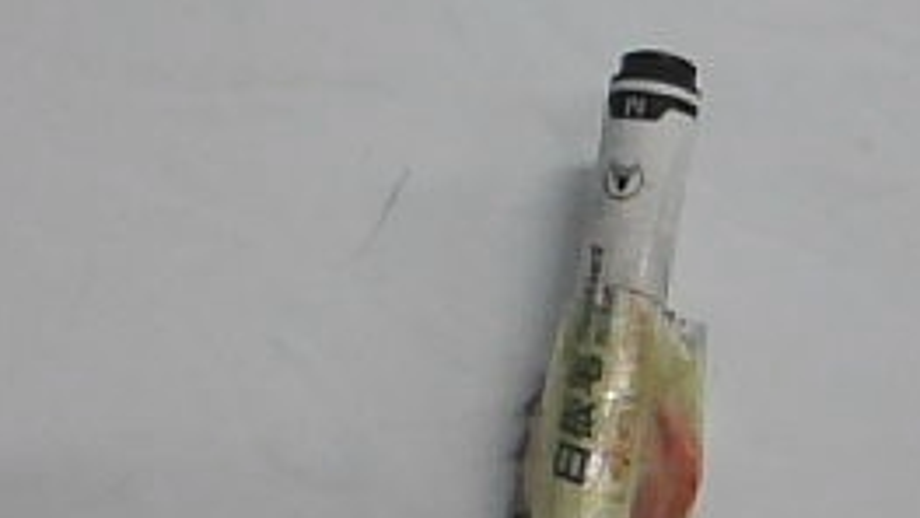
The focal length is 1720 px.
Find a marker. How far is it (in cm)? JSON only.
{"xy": [589, 432], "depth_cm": 27.2}
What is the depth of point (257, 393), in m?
0.290
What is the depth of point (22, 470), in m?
0.284
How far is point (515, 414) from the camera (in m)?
0.296
